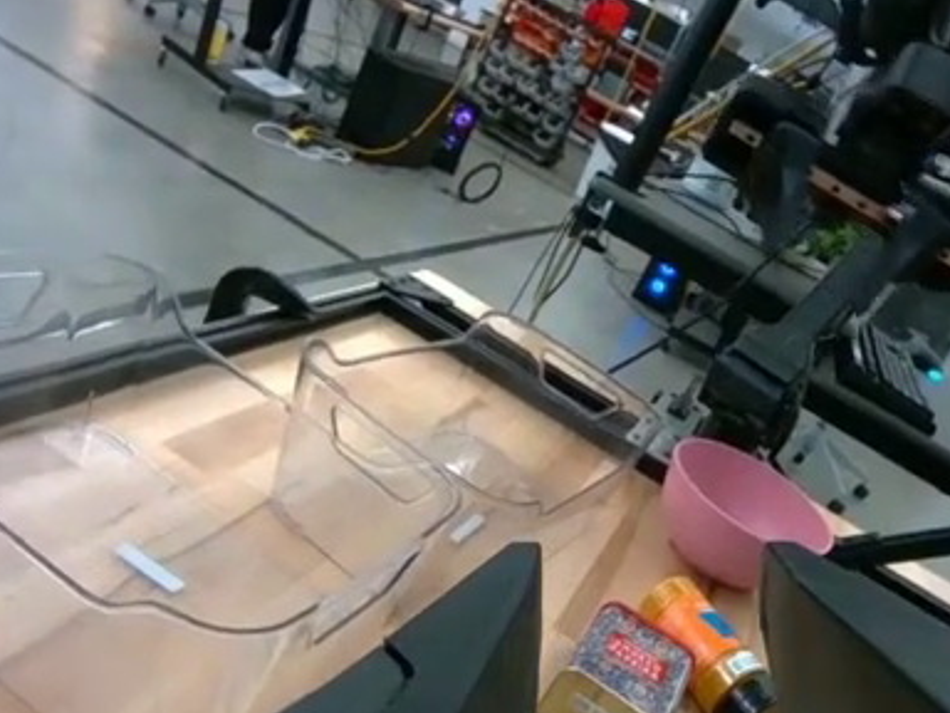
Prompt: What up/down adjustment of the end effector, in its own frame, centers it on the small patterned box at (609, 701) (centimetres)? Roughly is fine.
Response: The gripper's vertical error to the small patterned box at (609, 701), expressed in its own frame, is 22 cm down.

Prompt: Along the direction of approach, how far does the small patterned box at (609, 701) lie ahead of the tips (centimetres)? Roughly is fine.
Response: Measured along the approach axis, the fingertips are short of the small patterned box at (609, 701) by 25 cm.

